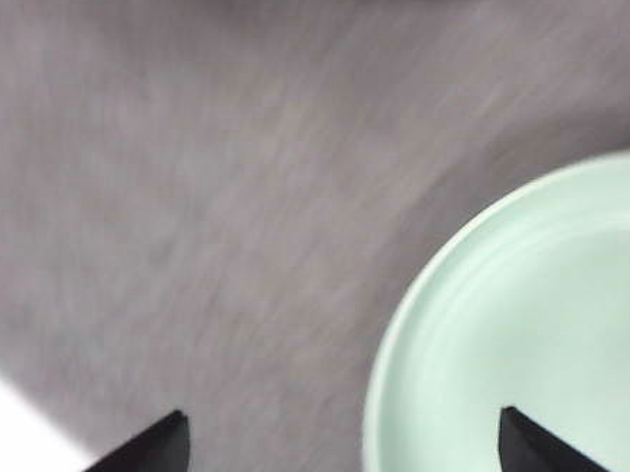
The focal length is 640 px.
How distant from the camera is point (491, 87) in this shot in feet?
0.819

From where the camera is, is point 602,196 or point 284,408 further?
point 284,408

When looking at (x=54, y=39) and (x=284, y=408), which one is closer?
(x=284, y=408)

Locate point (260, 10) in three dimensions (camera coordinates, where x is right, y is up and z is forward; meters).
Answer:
(-0.022, 0.090, 0.266)

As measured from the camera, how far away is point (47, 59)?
0.277m

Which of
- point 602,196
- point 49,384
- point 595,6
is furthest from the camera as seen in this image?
point 49,384

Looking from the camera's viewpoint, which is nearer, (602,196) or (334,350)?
(602,196)

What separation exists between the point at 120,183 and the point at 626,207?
0.195m

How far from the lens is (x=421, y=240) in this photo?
24.9cm

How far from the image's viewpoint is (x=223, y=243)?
261 mm

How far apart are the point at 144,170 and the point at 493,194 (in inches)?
5.51

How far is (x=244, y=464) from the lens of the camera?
0.830 feet

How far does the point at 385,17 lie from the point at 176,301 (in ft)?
0.459

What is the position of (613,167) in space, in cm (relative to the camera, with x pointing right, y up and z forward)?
(10.4, 2.4, 22.2)

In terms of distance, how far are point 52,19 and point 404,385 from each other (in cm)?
20.6

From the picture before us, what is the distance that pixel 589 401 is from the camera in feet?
0.752

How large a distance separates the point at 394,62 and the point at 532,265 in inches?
3.76

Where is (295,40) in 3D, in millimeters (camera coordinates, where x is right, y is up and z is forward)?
(-7, 77, 263)

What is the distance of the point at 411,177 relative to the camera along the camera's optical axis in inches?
9.90

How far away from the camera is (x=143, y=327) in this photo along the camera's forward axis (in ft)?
0.864

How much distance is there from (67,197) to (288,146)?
9.4 centimetres

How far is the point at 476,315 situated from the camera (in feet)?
0.769

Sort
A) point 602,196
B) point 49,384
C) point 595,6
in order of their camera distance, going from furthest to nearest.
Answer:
1. point 49,384
2. point 595,6
3. point 602,196
